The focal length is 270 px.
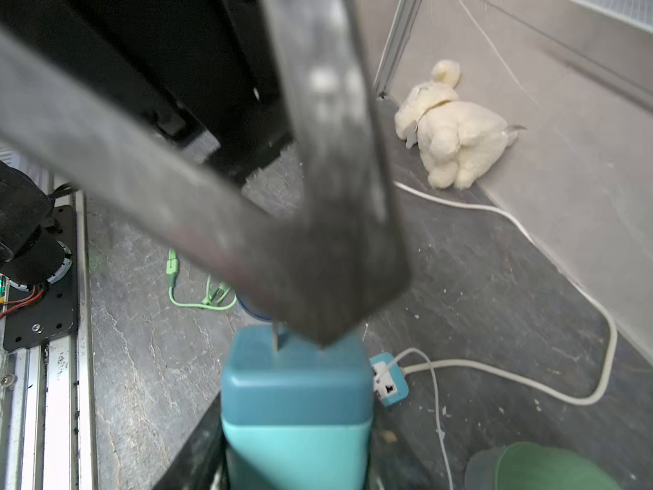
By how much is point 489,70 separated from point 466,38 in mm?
84

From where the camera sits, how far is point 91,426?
0.265 meters

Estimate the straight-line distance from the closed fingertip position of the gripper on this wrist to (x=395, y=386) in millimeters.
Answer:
265

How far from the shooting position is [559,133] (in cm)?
48.5

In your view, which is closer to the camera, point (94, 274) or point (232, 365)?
point (232, 365)

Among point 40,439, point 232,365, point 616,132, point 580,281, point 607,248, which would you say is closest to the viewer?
point 232,365

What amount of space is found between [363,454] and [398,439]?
1.1cm

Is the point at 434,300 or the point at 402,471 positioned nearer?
the point at 402,471

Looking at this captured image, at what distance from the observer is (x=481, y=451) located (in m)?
0.317

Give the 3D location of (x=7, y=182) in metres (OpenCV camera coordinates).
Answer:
(-0.329, -0.060, 0.252)

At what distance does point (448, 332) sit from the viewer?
1.332 ft

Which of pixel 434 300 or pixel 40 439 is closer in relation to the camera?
pixel 40 439

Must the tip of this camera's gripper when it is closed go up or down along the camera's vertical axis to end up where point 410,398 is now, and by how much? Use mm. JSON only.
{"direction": "down", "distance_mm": 125}

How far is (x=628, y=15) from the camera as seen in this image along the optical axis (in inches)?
12.59

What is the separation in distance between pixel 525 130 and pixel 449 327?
367 millimetres

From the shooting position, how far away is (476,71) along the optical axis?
572 millimetres

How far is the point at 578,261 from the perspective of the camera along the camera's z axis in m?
0.505

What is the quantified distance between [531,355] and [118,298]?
56.9 cm

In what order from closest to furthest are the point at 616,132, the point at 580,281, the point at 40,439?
the point at 40,439 < the point at 616,132 < the point at 580,281

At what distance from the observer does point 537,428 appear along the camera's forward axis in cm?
36.2

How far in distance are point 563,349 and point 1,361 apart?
720 mm

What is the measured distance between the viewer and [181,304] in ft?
1.144

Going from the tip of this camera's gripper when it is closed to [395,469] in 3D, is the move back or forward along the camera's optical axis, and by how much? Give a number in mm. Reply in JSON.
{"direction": "back", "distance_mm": 26}

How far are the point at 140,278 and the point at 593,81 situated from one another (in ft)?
2.298

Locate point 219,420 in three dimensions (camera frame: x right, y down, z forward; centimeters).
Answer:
(-3.1, 4.6, 7.5)

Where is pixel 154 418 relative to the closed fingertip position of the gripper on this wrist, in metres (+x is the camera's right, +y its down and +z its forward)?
(-0.179, 0.125, 0.186)

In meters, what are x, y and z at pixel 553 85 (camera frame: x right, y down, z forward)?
(0.361, -0.238, 0.477)
